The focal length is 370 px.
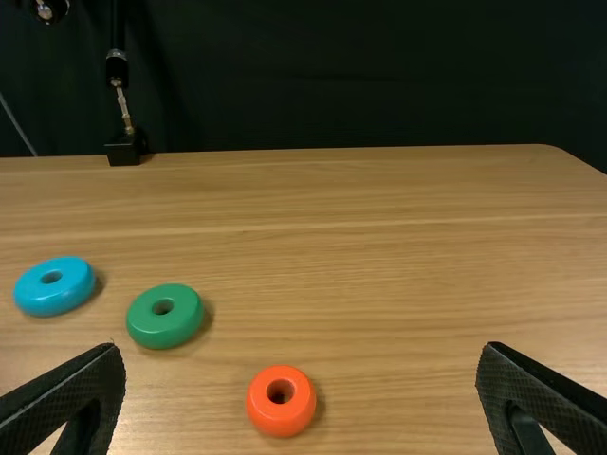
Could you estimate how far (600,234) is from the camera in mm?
398

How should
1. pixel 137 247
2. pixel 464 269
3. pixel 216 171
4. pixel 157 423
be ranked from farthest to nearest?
pixel 216 171, pixel 137 247, pixel 464 269, pixel 157 423

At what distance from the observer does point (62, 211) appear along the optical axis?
449 mm

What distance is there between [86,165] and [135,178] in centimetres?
10.6

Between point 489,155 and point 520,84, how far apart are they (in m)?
0.167

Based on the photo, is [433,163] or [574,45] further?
[574,45]

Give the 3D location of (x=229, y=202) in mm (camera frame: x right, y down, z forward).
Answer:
(-86, -34, 462)

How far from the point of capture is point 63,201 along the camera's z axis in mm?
472

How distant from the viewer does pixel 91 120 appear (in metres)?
0.652

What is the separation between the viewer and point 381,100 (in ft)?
2.135

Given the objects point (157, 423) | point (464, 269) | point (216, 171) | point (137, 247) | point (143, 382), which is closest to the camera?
point (157, 423)

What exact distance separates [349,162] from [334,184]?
77 millimetres

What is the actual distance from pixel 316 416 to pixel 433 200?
32.0 cm

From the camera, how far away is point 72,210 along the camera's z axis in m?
0.451

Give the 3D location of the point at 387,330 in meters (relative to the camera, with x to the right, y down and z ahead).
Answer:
(0.071, 0.080, 0.291)

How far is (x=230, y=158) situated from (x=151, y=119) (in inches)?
8.08

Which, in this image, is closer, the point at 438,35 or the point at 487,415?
the point at 487,415

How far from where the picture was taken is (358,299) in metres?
0.320

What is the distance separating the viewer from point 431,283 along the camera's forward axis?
0.334 m

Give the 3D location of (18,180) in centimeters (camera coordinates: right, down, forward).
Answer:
(-40.3, -7.0, 52.5)

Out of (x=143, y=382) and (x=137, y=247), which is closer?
(x=143, y=382)

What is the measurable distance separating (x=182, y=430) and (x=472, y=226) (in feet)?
1.154

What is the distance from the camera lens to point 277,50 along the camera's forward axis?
1.999ft
